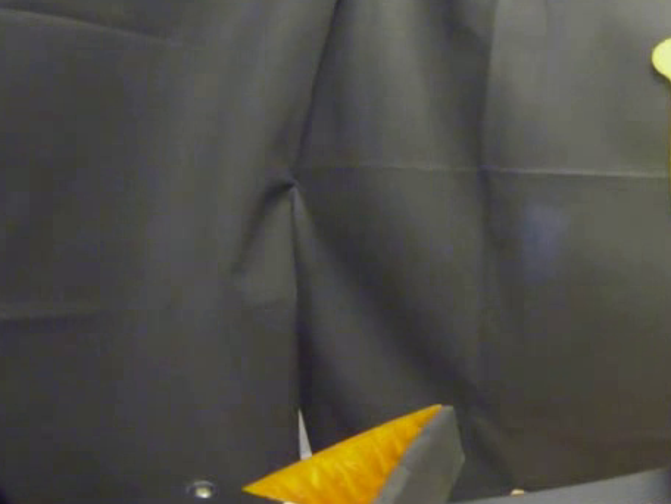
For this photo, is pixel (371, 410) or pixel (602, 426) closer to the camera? Pixel (602, 426)
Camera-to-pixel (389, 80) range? 65.4 cm
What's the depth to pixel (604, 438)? 51.7 cm
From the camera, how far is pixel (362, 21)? 68.6 cm
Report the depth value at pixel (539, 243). 53.5 cm
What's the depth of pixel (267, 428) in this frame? 72.1 cm
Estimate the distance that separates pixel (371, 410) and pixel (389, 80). 57.2 cm
